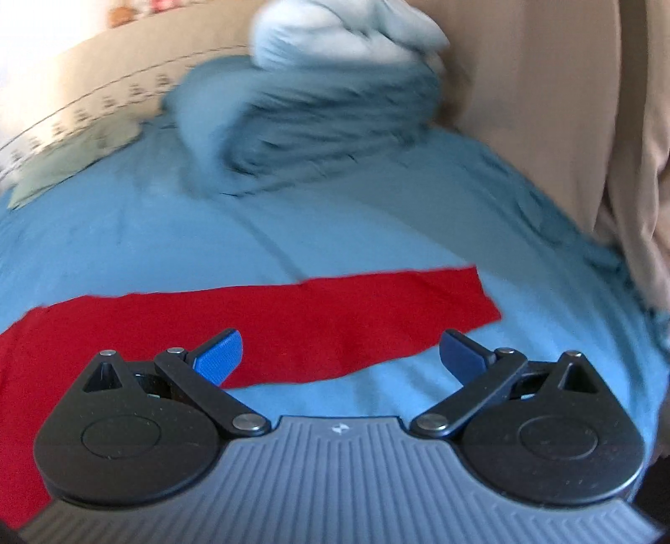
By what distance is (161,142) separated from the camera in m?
0.86

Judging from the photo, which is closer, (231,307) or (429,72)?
(231,307)

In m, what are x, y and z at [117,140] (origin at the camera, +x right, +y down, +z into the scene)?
(-0.855, -0.486, 0.914)

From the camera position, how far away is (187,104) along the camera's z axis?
25.36 inches

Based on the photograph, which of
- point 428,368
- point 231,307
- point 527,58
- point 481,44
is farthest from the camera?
point 481,44

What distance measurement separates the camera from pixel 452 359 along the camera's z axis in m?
0.12

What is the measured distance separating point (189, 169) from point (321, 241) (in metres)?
0.41

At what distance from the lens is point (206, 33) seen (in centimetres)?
114.2

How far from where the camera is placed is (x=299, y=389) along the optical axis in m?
0.26

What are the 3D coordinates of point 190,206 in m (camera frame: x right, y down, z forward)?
(-0.255, -0.103, 0.489)

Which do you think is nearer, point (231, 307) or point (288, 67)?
point (231, 307)

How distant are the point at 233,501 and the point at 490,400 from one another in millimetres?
61

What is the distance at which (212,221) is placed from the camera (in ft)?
1.49

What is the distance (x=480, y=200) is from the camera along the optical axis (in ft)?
1.55

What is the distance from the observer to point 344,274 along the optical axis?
1.173 feet

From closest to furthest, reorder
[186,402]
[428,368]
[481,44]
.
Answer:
[186,402] < [428,368] < [481,44]

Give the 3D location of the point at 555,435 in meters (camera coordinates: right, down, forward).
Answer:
(0.044, 0.035, 0.046)

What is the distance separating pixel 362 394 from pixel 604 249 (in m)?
0.41

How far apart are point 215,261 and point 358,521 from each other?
1.288 feet

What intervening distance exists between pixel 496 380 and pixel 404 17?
616 mm

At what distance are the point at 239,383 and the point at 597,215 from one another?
519 millimetres

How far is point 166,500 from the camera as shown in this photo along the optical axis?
3.4 cm

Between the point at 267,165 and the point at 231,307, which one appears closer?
the point at 231,307
